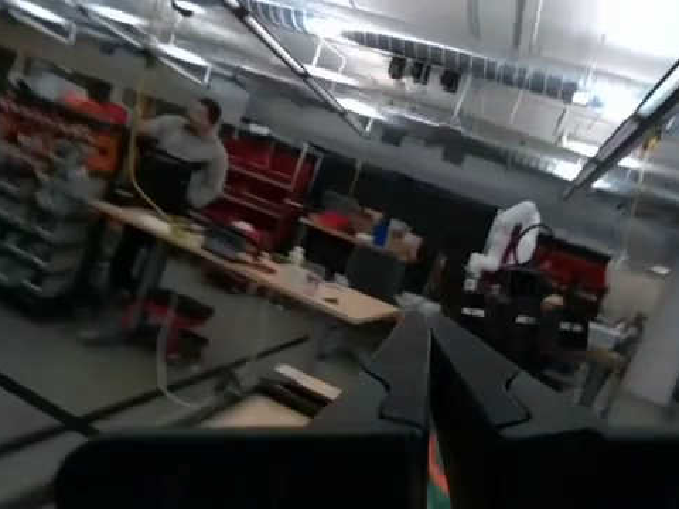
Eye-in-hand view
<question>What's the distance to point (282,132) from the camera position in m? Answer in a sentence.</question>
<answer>Point (282,132) sits about 5.33 meters away.</answer>
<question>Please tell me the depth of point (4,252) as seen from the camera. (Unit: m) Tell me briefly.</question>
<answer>Roughly 2.97 meters.</answer>
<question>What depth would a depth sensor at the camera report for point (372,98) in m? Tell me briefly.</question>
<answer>Roughly 5.10 meters from the viewpoint.</answer>
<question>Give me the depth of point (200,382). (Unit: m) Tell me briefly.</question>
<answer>About 2.78 meters.</answer>
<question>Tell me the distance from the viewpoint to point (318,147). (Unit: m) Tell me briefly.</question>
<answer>Looks like 5.25 meters.</answer>
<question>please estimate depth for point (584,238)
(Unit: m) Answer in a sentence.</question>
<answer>Point (584,238) sits about 4.75 meters away.</answer>
